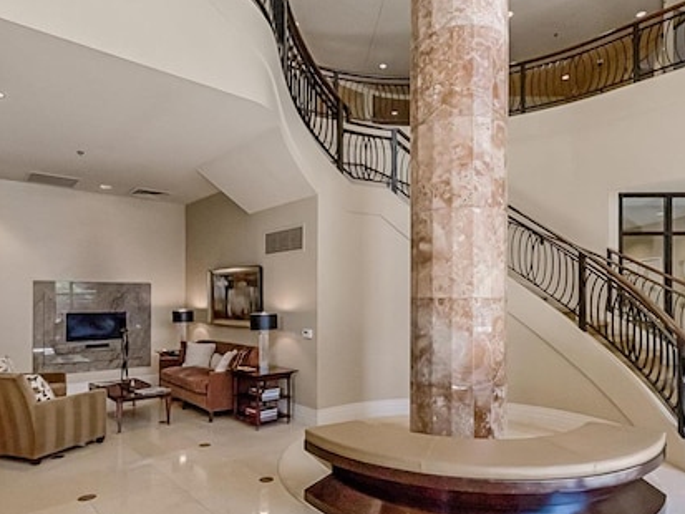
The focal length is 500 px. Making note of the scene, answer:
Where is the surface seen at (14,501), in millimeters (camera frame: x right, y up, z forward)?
(-2513, -1876, 3693)

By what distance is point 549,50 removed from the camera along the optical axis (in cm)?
1073

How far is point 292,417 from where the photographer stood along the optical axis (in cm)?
637

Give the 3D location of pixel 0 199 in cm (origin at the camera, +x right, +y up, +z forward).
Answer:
(-523, 85, 775)

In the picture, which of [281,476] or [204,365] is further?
[204,365]

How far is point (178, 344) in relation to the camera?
365 inches

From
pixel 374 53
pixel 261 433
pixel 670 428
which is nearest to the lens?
pixel 670 428

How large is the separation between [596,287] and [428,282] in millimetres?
4434

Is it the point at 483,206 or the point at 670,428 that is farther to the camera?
the point at 670,428

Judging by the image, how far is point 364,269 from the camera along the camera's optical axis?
6.66 meters

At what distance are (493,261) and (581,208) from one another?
14.4ft

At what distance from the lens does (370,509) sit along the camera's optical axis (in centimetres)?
324

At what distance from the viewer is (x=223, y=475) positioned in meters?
4.27

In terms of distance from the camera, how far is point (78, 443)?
4.98 metres

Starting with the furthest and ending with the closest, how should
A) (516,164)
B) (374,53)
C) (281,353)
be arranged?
(374,53) → (516,164) → (281,353)

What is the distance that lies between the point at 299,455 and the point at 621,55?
398 inches

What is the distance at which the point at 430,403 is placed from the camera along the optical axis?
3.74 metres

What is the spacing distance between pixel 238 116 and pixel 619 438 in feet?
14.1

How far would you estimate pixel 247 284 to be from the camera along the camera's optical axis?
24.4 ft

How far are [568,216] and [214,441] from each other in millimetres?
5863

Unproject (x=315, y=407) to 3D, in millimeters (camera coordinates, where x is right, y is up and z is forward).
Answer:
(-330, -1865, 6063)

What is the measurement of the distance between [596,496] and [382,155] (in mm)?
6394

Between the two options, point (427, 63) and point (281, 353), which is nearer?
point (427, 63)
